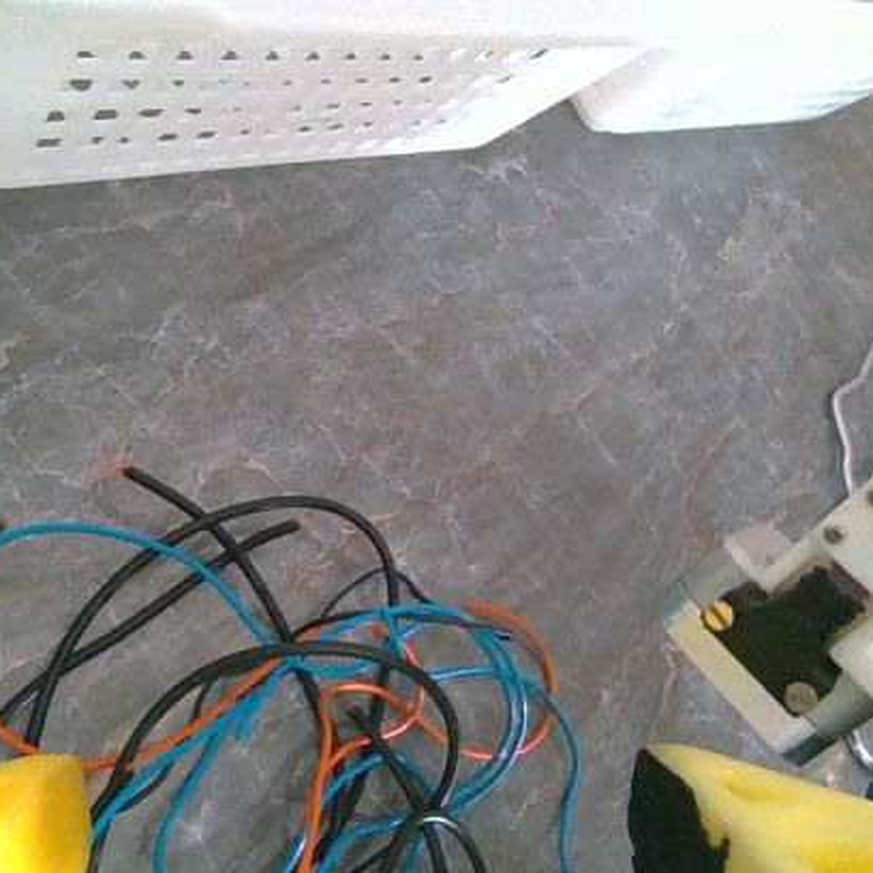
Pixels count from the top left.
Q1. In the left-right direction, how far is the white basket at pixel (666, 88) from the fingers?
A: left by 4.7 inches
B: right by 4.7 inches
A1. B

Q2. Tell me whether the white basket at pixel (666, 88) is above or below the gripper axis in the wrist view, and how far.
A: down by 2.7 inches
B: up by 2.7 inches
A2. B

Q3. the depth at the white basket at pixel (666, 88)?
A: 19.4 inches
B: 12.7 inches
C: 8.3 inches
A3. B

